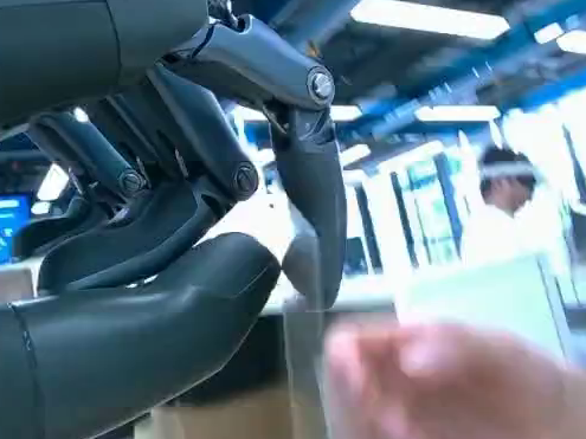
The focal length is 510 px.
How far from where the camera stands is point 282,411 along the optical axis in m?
0.783

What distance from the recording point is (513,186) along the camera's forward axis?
6.587 feet

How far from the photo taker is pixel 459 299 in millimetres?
461

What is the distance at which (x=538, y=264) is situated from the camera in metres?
0.515
